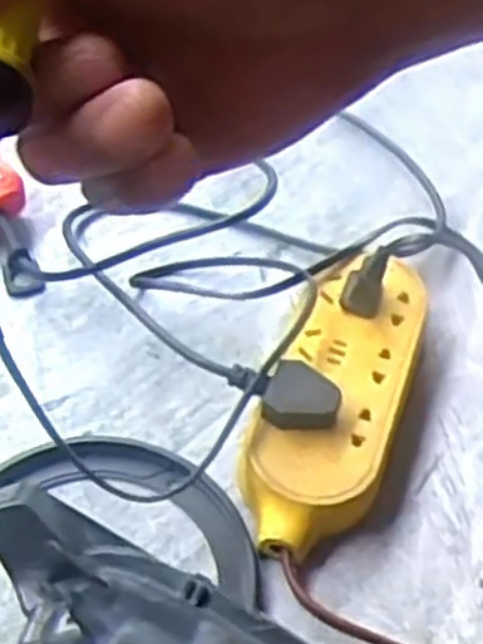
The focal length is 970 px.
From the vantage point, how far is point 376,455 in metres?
0.488

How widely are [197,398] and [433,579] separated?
0.517 feet

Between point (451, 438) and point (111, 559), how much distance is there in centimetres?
23.5

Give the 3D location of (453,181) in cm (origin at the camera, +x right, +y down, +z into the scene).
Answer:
(13.9, -9.1, 65.9)

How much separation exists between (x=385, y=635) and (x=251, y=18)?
0.316 meters

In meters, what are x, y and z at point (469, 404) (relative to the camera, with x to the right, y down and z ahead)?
(0.127, 0.047, 0.549)

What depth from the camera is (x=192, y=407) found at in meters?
0.534

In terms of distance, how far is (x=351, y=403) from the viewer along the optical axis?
50.3 cm

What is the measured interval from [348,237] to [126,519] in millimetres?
240

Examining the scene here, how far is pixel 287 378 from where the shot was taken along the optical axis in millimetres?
489

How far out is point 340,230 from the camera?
62.4cm

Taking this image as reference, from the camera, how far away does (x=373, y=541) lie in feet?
1.619

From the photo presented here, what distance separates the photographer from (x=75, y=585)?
355 millimetres

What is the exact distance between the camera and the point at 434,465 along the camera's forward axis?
1.724 feet

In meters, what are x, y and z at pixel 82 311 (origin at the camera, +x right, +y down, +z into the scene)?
(-0.093, -0.005, 0.569)

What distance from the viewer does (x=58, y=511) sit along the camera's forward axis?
1.226ft
